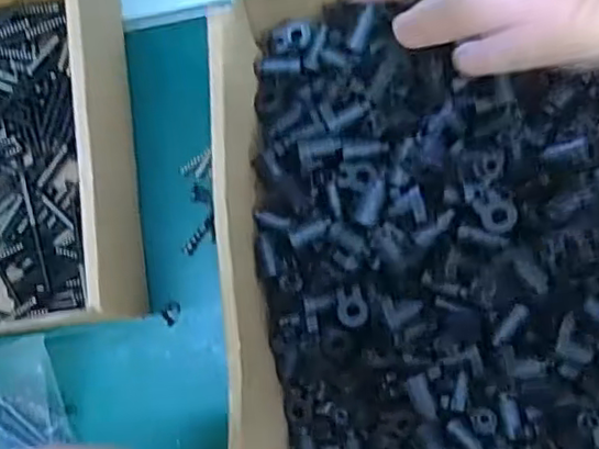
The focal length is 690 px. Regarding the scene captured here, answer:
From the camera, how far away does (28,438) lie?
31.2 cm

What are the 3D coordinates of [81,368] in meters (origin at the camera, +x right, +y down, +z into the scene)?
(-0.111, 0.073, 0.335)

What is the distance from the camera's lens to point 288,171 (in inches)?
11.87

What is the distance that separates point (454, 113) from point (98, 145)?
15.1cm

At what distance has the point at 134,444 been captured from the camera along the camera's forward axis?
34.7 centimetres

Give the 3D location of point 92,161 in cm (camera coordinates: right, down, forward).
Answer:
(-8.8, -2.6, 28.6)

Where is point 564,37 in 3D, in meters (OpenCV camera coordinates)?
(0.049, -0.035, 0.140)

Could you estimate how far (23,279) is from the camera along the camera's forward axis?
0.343m

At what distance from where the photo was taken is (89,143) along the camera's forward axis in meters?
0.285

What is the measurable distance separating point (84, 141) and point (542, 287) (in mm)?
193

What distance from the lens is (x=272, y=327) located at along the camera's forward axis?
0.306 metres

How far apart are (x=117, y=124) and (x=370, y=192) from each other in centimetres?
12.7

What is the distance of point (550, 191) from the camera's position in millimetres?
300

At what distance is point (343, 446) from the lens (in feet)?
1.004

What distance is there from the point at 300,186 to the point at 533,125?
99 millimetres

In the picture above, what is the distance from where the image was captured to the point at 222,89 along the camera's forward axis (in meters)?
0.282
